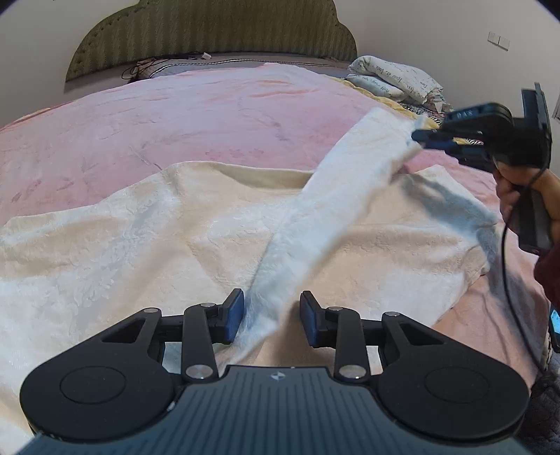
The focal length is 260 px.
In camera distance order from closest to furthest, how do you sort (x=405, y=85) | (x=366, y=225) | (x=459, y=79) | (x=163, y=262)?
1. (x=163, y=262)
2. (x=366, y=225)
3. (x=405, y=85)
4. (x=459, y=79)

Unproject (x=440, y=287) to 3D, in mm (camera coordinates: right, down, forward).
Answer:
(142, 46, 192)

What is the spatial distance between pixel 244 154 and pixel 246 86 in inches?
12.65

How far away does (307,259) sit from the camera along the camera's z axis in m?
0.17

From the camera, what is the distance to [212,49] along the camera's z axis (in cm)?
120.6

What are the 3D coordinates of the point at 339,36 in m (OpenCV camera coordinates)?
(0.506, -1.627, 1.639)

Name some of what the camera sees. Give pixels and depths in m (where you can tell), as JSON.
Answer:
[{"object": "green padded headboard", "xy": [209, 31], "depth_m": 1.112}, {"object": "phone", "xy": [554, 321]}, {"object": "pink bedcover", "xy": [182, 116], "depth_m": 0.362}]

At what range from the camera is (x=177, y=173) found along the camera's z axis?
0.23 meters

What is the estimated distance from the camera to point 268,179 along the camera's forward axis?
0.787 ft

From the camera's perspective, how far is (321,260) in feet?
0.59

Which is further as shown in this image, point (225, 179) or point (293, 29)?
point (293, 29)

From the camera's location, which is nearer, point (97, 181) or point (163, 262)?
point (163, 262)

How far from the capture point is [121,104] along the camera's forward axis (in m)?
0.40

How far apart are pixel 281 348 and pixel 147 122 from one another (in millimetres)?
371

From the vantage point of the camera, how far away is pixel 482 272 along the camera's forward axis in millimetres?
219

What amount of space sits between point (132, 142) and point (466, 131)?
43.0cm

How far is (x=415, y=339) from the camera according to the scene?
7.9cm

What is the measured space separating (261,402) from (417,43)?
2.35 m
